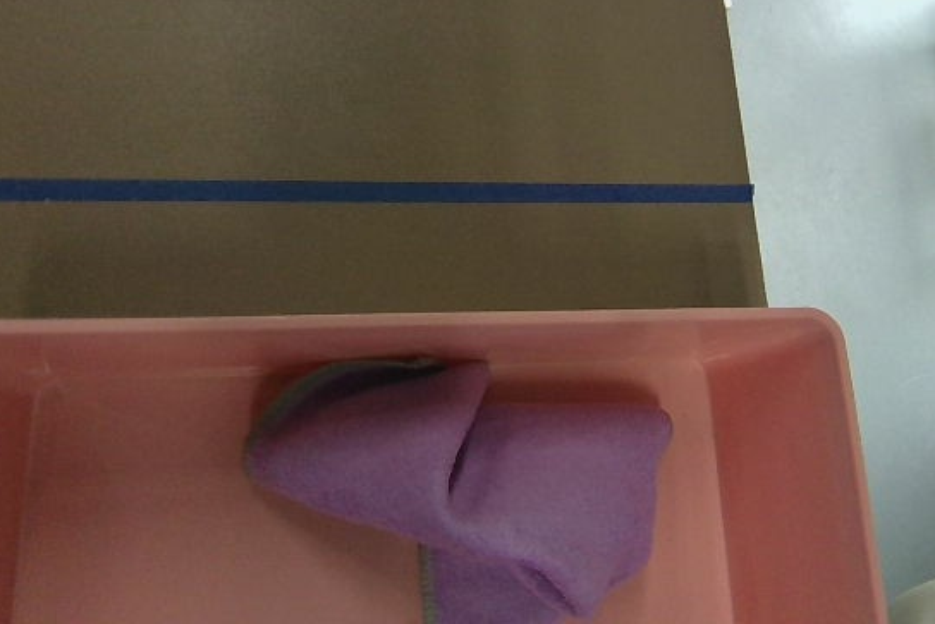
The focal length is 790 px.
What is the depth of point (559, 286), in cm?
39.7
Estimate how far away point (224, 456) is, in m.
0.34
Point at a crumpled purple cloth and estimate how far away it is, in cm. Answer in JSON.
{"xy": [488, 478], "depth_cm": 32.0}
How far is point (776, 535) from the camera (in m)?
0.35
